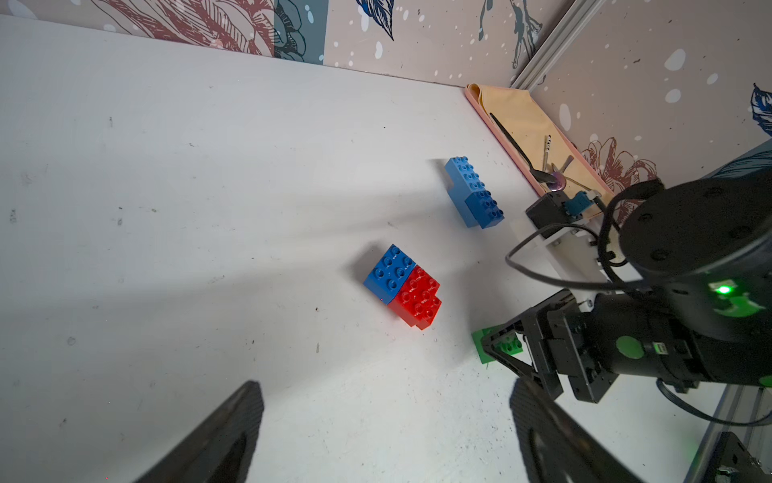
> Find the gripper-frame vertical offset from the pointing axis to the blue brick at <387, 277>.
0.07 meters down
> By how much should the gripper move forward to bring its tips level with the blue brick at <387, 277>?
0.16 meters
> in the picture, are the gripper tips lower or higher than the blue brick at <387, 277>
Lower
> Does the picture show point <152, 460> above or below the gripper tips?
Below
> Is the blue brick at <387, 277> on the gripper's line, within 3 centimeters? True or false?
False
